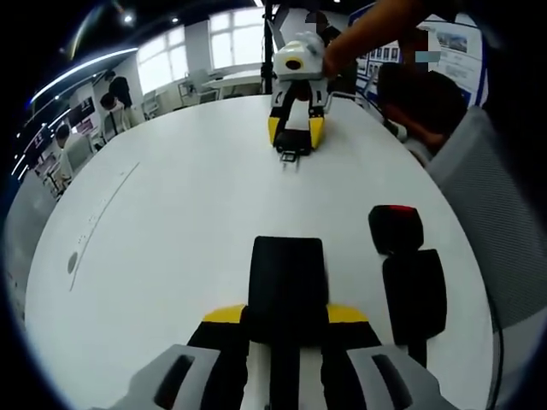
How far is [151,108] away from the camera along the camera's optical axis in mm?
2715

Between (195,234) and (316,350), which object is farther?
(195,234)

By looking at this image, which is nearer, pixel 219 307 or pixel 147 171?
pixel 219 307

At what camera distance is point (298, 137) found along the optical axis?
0.813ft

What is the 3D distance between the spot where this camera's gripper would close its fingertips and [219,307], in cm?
5.3

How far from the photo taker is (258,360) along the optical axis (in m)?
0.096

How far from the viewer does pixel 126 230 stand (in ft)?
0.566

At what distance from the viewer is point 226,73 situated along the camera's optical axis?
9.162 feet

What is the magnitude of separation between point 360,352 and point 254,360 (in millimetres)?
80

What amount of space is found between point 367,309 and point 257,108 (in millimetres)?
498

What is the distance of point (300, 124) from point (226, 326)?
363mm

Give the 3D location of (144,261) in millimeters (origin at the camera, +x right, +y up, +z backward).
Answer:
(-144, -47, -146)

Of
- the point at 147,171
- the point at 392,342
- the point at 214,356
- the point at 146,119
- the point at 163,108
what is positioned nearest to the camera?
the point at 214,356

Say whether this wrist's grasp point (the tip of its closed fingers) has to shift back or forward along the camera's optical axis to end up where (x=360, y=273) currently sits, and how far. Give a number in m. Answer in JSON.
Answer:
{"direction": "forward", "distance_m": 0.021}

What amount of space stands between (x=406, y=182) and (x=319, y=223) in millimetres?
161

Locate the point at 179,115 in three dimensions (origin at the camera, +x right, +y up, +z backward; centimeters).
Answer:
(-36.2, 36.3, -49.9)

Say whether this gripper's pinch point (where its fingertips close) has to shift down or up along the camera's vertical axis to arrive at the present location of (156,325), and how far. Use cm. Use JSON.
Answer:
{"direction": "down", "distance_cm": 3.4}

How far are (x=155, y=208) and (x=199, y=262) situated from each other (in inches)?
4.52

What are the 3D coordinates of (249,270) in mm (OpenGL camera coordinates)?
(-26, -44, -143)

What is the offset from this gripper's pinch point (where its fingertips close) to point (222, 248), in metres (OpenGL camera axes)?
(-0.056, 0.030, -0.041)

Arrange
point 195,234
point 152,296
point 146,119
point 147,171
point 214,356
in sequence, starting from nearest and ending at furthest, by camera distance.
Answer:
point 214,356, point 152,296, point 195,234, point 147,171, point 146,119

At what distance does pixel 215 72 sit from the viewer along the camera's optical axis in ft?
9.062

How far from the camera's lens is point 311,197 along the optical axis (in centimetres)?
19.4

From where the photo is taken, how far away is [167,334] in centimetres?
10.3

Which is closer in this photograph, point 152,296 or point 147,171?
point 152,296

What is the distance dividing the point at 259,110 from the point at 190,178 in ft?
0.981

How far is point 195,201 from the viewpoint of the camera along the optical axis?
0.198 m
